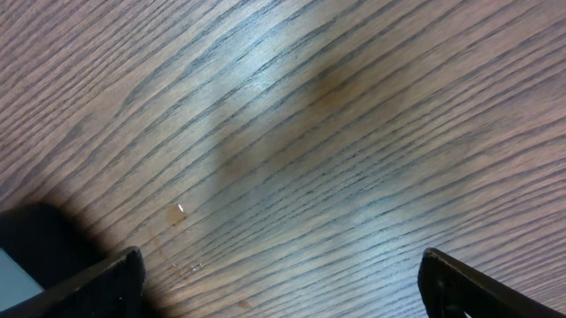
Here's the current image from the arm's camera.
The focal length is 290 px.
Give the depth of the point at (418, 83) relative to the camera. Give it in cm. 14.5
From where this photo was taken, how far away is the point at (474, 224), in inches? 6.5
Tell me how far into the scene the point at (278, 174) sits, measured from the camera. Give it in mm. 164
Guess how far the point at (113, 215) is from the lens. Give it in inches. 7.0
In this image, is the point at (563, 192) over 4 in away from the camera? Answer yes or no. Yes.
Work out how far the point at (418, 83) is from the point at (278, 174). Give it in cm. 8.8
